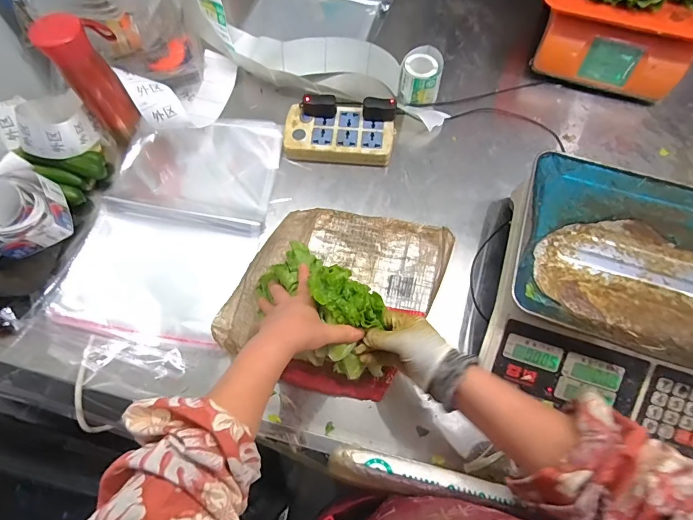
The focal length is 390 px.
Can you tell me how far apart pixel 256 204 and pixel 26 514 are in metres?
0.64

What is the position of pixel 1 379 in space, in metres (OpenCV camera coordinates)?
(-0.451, 0.156, 0.506)

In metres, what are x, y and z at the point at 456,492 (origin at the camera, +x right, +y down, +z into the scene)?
(0.118, 0.249, 0.416)

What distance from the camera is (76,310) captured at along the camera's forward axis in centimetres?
53.6

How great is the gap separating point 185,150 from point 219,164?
0.09 metres

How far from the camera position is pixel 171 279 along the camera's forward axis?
0.57 meters

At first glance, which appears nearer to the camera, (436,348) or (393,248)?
(436,348)

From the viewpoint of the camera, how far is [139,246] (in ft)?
1.93

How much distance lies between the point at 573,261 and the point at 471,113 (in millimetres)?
341

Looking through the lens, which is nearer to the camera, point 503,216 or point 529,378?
point 529,378

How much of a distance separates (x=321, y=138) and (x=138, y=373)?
0.44m

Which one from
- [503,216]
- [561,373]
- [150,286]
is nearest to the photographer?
[561,373]

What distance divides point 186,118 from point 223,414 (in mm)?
497

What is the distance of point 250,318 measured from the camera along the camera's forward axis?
1.773 feet

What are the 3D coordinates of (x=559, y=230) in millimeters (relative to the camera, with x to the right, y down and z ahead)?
(272, -37, 494)

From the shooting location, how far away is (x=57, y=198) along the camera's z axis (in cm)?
56.6

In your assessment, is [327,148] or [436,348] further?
[327,148]

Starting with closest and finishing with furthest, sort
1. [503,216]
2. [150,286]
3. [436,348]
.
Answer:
[436,348], [150,286], [503,216]

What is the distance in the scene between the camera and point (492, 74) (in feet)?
2.40

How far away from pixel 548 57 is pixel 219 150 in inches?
23.66

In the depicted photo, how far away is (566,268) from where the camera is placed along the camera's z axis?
1.560ft

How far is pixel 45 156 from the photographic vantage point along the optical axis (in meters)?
0.58

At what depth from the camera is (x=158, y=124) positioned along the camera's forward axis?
611mm
